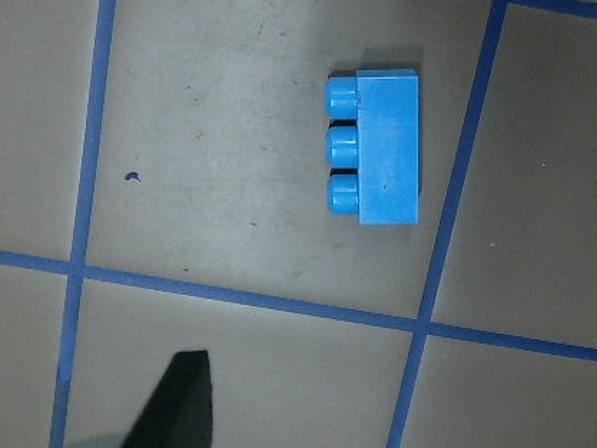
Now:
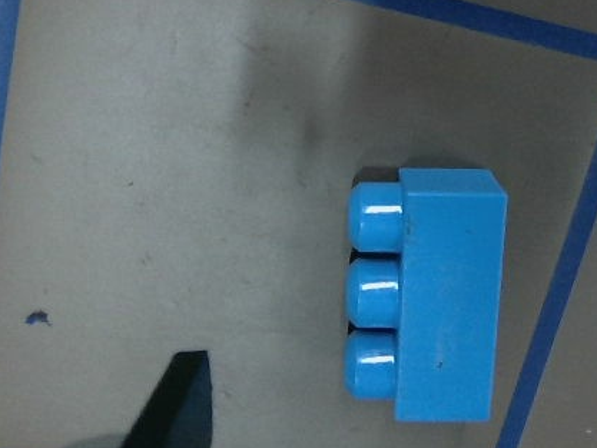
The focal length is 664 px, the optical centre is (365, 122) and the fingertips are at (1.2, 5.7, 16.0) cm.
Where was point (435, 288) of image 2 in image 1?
[378, 138]
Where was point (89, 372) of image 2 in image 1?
[165, 212]
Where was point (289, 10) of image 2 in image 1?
out of view
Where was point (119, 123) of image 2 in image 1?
[180, 48]
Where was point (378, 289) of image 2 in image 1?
[345, 144]
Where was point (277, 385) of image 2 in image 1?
[285, 217]
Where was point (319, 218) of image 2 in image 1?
[308, 104]
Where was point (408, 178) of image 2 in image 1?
[361, 74]
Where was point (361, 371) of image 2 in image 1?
[336, 196]
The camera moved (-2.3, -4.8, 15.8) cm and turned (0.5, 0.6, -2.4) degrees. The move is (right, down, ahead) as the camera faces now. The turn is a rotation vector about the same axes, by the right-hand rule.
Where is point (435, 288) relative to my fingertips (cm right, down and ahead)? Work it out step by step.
Same point in image 1: (378, 138)
Lens distortion: small
Without the rotation = (378, 138) rotated by (-0.5, -0.6, 2.4) degrees = (370, 144)
Shift in y = 144 - 288 = -144 px
Pixels from centre = 144 - 122 = 22 px
Depth = (focal length · move down - pixels from centre · move ahead) / shift = (664 · (-4.8) - 22 · 15.8) / (-144) = (-3187.2 - 347.6) / (-144) = -3534.8 / (-144) = 24.5 cm
Right of the camera = (x - centre x) · depth / focal length = (435 - 365) · 24.5 / 664 = 2.6 cm
Down from the camera = (y - centre y) · depth / focal length = (288 - 122) · 24.5 / 664 = 6.1 cm
From the fingertips = (right, down, depth) - fingertips = (2.6, 6.1, 24.5) - (1.2, 5.7, 16.0) = (1.4, 0.4, 8.5) cm
Is that point where the fingertips would close? no
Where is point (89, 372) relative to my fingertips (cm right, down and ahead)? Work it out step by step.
Same point in image 1: (165, 212)
Lens distortion: small
Without the rotation = (165, 212) rotated by (-0.5, -0.6, 2.4) degrees = (153, 210)
Shift in y = 210 - 372 = -162 px
Pixels from centre = 210 - 122 = 88 px
Depth = (focal length · move down - pixels from centre · move ahead) / shift = (664 · (-4.8) - 88 · 15.8) / (-162) = (-3187.2 - 1390.4) / (-162) = -4577.6 / (-162) = 28.3 cm
Right of the camera = (x - centre x) · depth / focal length = (89 - 365) · 28.3 / 664 = -11.8 cm
Down from the camera = (y - centre y) · depth / focal length = (372 - 122) · 28.3 / 664 = 10.7 cm
From the fingertips = (right, down, depth) - fingertips = (-11.8, 10.7, 28.3) - (1.2, 5.7, 16.0) = (-13.0, 5.0, 12.3) cm
Is that point where the fingertips would close? no
